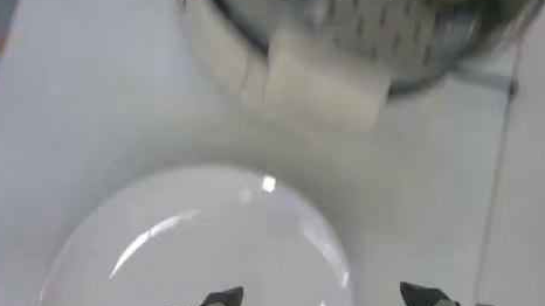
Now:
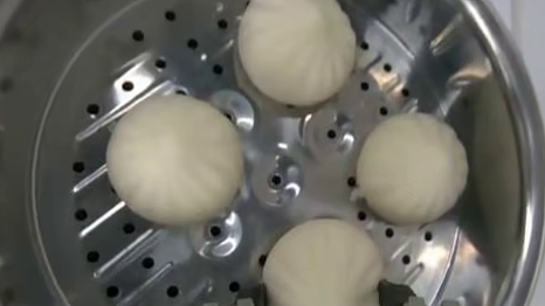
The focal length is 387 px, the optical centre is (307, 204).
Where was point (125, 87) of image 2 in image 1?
out of view
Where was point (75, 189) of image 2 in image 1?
out of view
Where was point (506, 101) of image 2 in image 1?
out of view
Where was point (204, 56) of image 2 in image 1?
out of view
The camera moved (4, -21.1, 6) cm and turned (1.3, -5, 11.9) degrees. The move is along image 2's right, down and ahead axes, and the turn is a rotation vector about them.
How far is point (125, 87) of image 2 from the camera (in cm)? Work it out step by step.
In image 1: out of view, so can't triangulate
Depth: about 23.9 cm
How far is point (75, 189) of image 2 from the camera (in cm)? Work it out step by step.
In image 1: out of view, so can't triangulate
Depth: about 22.3 cm
